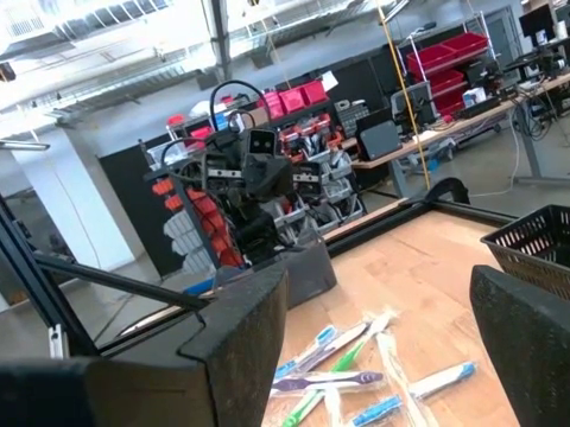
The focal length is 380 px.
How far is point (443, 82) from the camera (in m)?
4.976
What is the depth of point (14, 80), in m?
3.932
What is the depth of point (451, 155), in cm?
512.7
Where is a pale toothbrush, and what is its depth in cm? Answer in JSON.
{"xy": [456, 373], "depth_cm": 34.3}
